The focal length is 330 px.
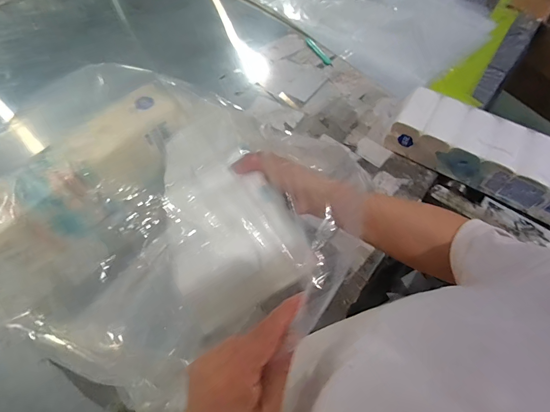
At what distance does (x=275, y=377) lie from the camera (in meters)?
0.237

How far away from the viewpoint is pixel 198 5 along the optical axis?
105.0 cm

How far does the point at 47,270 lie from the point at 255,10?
893mm

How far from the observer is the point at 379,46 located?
0.922 meters

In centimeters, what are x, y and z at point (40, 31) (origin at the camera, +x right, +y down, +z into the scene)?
(-66.9, -50.5, 97.9)

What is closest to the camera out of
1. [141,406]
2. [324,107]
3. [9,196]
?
[141,406]

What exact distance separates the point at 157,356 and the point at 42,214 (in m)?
0.293

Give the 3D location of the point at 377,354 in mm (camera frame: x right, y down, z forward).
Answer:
(77, 109, 250)

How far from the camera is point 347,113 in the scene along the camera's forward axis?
31.86 inches

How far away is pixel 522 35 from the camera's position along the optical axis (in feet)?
3.406

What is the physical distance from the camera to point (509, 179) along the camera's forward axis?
0.629 metres

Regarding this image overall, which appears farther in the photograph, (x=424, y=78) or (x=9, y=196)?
(x=424, y=78)

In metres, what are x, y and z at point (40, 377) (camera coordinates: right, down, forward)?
(-0.365, 0.268, 0.571)

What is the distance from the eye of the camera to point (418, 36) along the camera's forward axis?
0.899m

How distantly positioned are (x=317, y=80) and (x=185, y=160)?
0.510 m

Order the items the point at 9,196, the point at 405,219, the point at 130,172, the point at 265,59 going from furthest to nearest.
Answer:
the point at 265,59 → the point at 130,172 → the point at 9,196 → the point at 405,219

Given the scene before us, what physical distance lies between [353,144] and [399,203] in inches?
15.77

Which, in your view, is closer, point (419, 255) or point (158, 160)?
point (419, 255)

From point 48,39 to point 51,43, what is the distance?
0.055 ft

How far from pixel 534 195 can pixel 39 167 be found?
0.900m

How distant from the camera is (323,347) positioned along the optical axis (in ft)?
0.971

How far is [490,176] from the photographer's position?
0.650m

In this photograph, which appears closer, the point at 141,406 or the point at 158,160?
the point at 141,406
